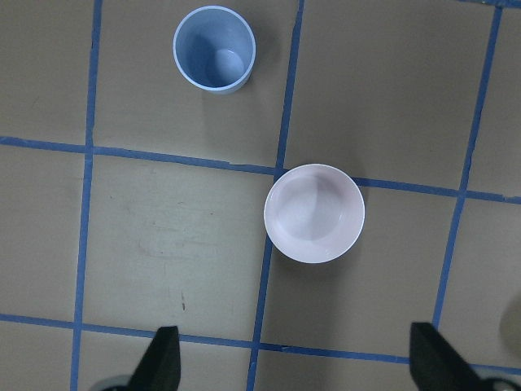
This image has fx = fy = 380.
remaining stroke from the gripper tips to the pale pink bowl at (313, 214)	33 centimetres.
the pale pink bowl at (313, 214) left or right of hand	Right.
